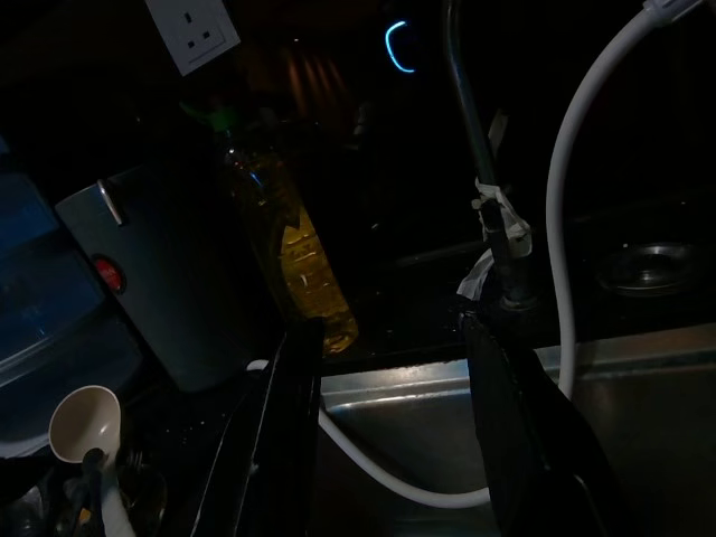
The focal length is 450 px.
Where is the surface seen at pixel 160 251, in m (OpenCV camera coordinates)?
(-0.190, -0.006, 0.433)

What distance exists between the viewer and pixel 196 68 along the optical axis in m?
0.450

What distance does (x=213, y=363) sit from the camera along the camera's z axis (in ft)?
1.544

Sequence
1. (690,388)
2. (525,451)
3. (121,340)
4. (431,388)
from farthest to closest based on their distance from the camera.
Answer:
1. (121,340)
2. (431,388)
3. (690,388)
4. (525,451)

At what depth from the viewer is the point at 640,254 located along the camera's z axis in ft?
1.231

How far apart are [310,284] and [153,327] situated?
6.60 inches

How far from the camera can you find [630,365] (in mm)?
330

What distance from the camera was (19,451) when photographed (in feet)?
1.618

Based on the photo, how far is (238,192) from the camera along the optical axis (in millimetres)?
426

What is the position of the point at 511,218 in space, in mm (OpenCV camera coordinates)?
(116, -29, 338)

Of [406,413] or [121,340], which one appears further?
[121,340]

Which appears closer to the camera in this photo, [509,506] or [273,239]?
[509,506]

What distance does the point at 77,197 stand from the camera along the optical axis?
16.41 inches

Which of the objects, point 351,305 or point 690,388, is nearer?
point 690,388

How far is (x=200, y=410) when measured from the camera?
1.485 ft

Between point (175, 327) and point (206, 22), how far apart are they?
0.298 metres

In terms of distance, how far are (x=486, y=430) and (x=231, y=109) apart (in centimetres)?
38.2

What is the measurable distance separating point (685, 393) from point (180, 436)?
41.9cm

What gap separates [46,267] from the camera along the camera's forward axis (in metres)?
0.509

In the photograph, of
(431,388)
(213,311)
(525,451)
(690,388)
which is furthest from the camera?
(213,311)

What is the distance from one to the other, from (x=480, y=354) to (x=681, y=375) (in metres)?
0.308

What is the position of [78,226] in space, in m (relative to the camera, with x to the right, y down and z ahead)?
(-0.268, -0.030, 0.432)

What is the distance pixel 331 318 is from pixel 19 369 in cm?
33.3
